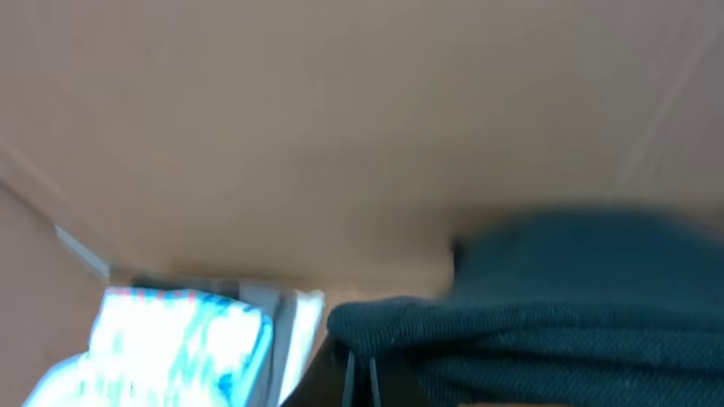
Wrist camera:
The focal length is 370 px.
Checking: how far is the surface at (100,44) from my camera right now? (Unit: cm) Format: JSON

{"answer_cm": 31.4}

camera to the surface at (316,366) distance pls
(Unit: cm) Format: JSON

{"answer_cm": 6.6}

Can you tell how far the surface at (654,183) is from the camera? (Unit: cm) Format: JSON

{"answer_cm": 38.6}

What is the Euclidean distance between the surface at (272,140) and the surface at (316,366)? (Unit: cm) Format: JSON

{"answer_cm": 34.0}

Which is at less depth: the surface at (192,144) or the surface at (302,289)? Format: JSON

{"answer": "surface at (192,144)"}

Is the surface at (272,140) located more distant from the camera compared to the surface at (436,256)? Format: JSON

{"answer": false}

